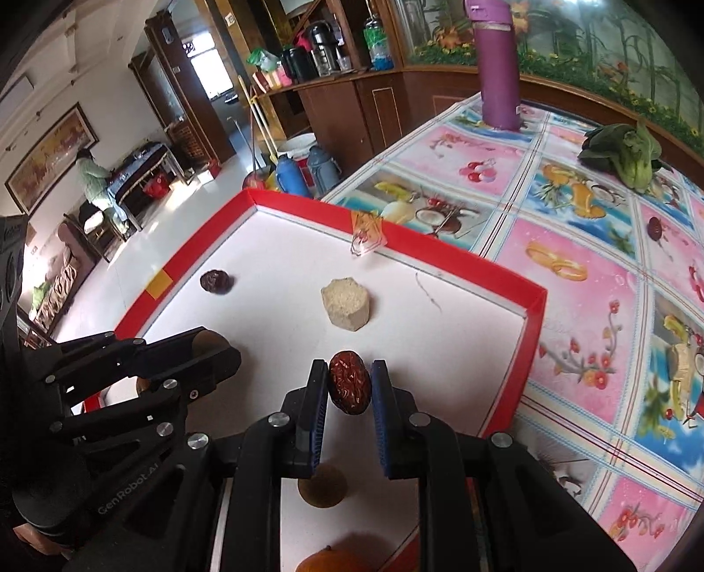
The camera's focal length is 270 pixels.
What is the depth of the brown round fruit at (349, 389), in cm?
11.8
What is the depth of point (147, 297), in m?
0.190
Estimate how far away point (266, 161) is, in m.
1.921
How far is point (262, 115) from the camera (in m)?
1.541
